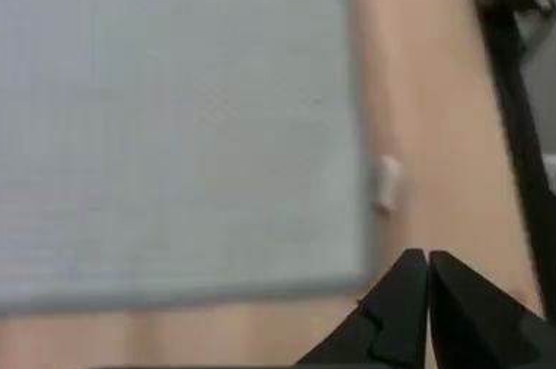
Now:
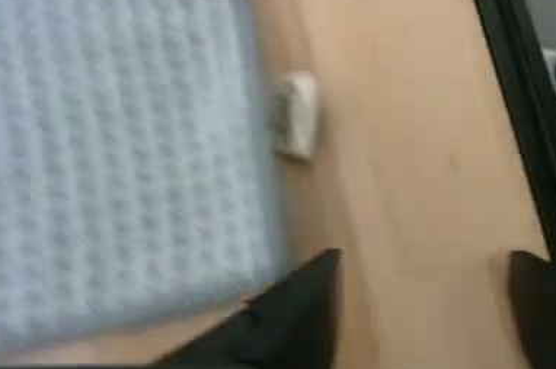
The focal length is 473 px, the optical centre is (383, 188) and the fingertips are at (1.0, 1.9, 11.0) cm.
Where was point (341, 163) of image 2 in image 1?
[410, 221]
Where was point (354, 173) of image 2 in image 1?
[418, 230]
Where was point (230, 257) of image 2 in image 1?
[338, 262]
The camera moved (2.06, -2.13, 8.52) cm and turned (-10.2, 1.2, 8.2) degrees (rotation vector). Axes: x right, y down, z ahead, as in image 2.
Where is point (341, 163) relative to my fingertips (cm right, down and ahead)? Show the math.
Same point in image 1: (410, 221)
Lens distortion: small
With the camera's turn undone = (410, 221) rotated by (10.2, -1.2, -8.2) degrees = (399, 133)
Parallax in x = 399 - 341 = 58 px
Pixels from centre = 399 - 383 = 16 px
Depth = (focal length × move right - pixels from centre × move ahead) / parallax = (473 × 2.06 - 16 × 8.52) / 58 = (974.38 - 136.32) / 58 = 838.06 / 58 = 14.4 cm
Right of the camera = (x - centre x) × depth / focal length = (341 - 383) × 14.4 / 473 = -1.3 cm
Down from the camera = (y - centre y) × depth / focal length = (163 - 188) × 14.4 / 473 = -0.8 cm
Offset = (right, down, depth) - fingertips = (-1.3, -0.8, 14.4) - (1.0, 1.9, 11.0) = (-2.3, -2.7, 3.4) cm
Between the fingers? no
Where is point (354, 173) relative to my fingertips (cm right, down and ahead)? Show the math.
Same point in image 1: (418, 230)
Lens distortion: small
With the camera's turn undone = (418, 230) rotated by (10.2, -1.2, -8.2) degrees = (408, 141)
Parallax in x = 408 - 354 = 54 px
Pixels from centre = 408 - 383 = 25 px
Depth = (focal length × move right - pixels from centre × move ahead) / parallax = (473 × 2.06 - 25 × 8.52) / 54 = (974.38 - 213) / 54 = 761.38 / 54 = 14.1 cm
Right of the camera = (x - centre x) × depth / focal length = (354 - 383) × 14.1 / 473 = -0.9 cm
Down from the camera = (y - centre y) × depth / focal length = (173 - 188) × 14.1 / 473 = -0.4 cm
Offset = (right, down, depth) - fingertips = (-0.9, -0.4, 14.1) - (1.0, 1.9, 11.0) = (-1.9, -2.3, 3.1) cm
Between the fingers? no
